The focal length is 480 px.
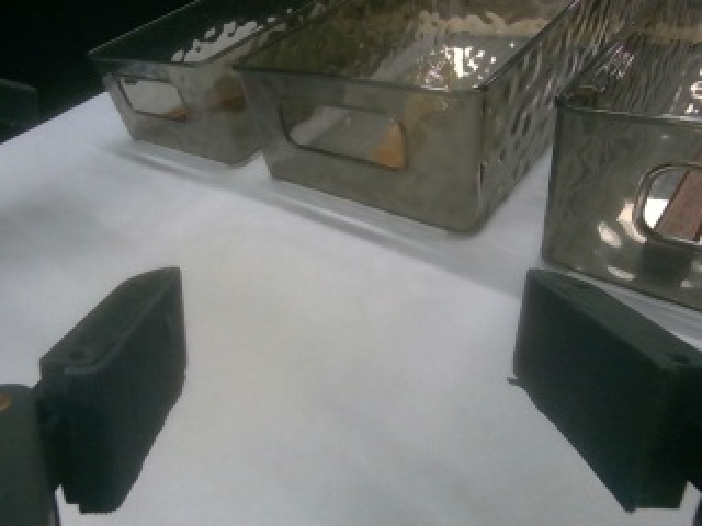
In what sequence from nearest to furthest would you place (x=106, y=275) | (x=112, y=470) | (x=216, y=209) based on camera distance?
(x=112, y=470) → (x=106, y=275) → (x=216, y=209)

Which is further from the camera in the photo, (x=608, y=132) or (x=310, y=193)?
(x=310, y=193)

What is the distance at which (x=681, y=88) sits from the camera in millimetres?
315

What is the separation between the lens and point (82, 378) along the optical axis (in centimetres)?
6.0

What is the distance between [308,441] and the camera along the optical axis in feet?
0.579

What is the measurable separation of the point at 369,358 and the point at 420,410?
31 millimetres

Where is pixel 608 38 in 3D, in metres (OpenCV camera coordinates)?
(0.158, -0.139, 0.309)

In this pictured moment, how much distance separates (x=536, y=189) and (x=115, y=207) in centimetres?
27.4

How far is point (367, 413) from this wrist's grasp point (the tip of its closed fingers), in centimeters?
8.5

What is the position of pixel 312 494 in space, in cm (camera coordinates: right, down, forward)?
(-1.3, 8.0, 16.3)

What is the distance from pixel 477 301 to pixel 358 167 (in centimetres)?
9.6

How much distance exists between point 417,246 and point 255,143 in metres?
0.158

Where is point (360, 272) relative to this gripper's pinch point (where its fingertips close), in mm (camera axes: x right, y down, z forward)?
(6, -4, 126)

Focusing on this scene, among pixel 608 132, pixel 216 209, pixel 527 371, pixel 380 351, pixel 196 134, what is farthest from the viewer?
pixel 196 134

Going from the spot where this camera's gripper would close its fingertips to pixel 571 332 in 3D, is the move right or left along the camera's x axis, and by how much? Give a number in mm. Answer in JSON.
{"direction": "right", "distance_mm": 39}

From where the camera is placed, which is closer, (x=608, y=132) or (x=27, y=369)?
(x=608, y=132)

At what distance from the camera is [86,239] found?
0.986 feet

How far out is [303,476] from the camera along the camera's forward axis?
167 mm

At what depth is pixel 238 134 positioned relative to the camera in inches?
12.74

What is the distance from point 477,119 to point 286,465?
0.513 feet

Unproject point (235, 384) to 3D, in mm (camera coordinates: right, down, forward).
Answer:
(-49, 52, 200)

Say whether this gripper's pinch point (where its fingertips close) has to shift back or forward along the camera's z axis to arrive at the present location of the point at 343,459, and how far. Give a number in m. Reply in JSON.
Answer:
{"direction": "forward", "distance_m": 0.058}

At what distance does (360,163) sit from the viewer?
0.830 feet

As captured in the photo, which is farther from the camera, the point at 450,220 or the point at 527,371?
the point at 450,220

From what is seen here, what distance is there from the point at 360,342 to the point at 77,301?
0.166 meters

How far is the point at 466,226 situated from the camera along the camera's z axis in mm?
240

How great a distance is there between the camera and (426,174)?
9.07 inches
